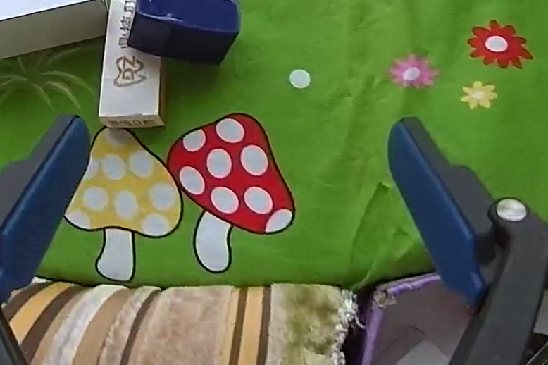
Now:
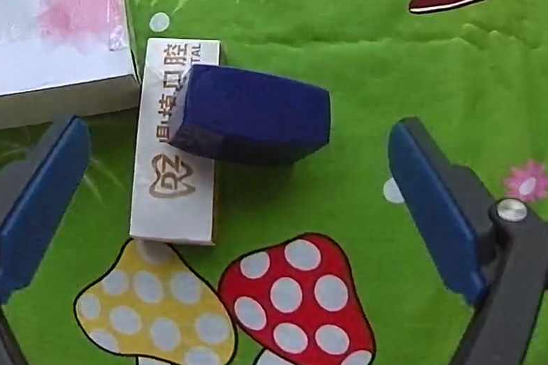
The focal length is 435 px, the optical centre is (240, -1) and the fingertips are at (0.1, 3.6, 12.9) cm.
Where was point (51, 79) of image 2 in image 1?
[41, 6]
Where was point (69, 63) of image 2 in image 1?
out of view
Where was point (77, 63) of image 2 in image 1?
out of view
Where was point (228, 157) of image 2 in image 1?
[171, 54]
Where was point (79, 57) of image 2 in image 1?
out of view
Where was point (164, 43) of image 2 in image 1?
out of view
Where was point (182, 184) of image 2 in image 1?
[137, 75]
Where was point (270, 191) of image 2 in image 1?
[204, 83]
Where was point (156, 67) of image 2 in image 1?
out of view
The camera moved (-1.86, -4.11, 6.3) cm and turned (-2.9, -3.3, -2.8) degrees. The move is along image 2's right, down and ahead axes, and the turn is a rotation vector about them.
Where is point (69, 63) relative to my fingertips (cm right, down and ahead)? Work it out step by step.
Match in image 1: out of view, so can't triangulate
Estimated depth ≈ 15.0 cm
Right of the camera ≈ -6.3 cm
Down from the camera ≈ 2.3 cm
Offset = (right, down, depth) − fingertips = (-6.3, 2.3, 15.0) − (0.1, 3.6, 12.9) = (-6.4, -1.3, 2.1) cm
Between the fingers? no
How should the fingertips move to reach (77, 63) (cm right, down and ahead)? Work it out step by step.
Match in image 1: out of view, so can't triangulate
Estimated depth ≈ 15.0 cm
Right of the camera ≈ -6.0 cm
Down from the camera ≈ 2.4 cm
Offset = (right, down, depth) − fingertips = (-6.0, 2.4, 15.0) − (0.1, 3.6, 12.9) = (-6.1, -1.2, 2.1) cm
Between the fingers? no
